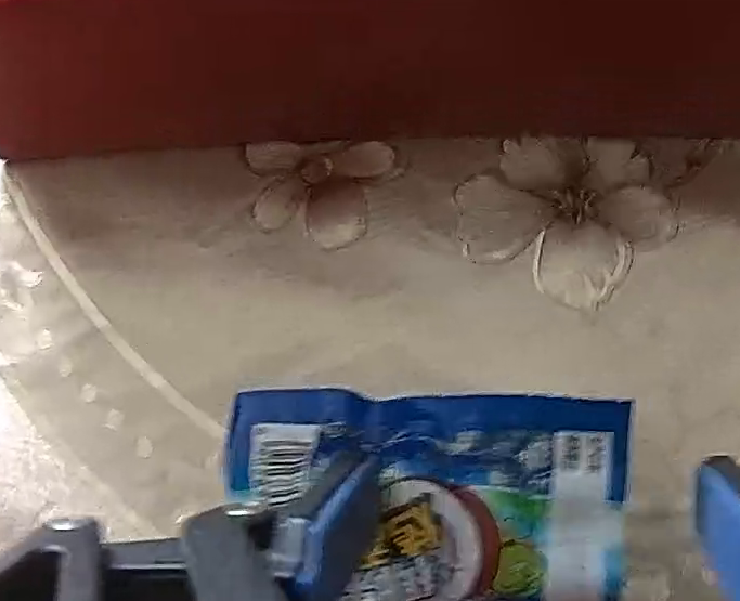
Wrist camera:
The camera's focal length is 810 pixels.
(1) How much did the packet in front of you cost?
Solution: I can't tell the packet's price from this photo.
(2) Could you estimate how far pixel column 623, row 259 is from the camera? [centimeters]
Solution: About 18.8 centimetres.
(3) How far is the red box at column 464, row 63 from where the picture was taken? [centimeters]
Solution: Depth: 17.2 centimetres.
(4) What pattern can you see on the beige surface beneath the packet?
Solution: It has a pattern of large flowers with outlined petals.
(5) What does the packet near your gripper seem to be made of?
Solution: Thin, glossy plastic film
